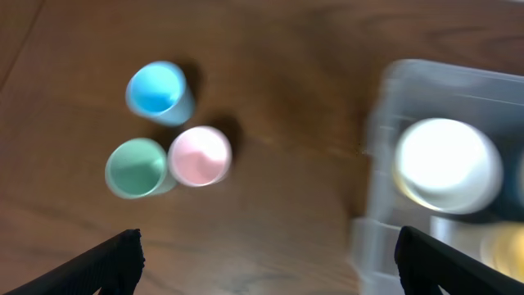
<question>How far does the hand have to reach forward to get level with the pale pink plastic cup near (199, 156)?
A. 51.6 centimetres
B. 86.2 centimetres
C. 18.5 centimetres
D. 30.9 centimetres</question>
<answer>D. 30.9 centimetres</answer>
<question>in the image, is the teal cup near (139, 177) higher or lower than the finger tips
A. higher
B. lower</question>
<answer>A. higher</answer>
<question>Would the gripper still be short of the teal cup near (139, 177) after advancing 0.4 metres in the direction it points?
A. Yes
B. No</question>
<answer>B. No</answer>
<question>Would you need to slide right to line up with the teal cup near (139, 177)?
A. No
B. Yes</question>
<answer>A. No</answer>
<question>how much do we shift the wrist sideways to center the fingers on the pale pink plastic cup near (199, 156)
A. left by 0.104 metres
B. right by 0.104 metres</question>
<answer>A. left by 0.104 metres</answer>
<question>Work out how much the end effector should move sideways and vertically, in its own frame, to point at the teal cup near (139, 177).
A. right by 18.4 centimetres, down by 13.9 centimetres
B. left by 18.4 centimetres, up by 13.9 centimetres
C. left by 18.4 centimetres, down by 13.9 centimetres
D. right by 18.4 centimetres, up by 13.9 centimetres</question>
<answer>C. left by 18.4 centimetres, down by 13.9 centimetres</answer>
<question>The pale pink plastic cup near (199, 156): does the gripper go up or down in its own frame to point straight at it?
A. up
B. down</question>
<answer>B. down</answer>
